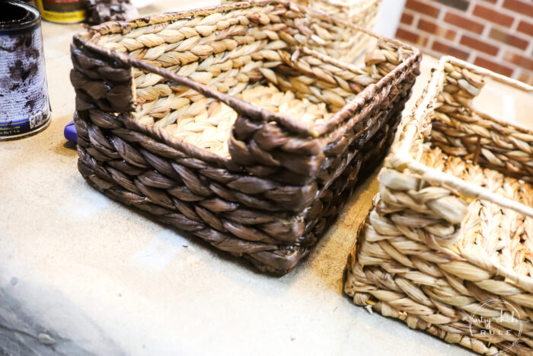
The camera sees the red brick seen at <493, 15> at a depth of 3.337 m.
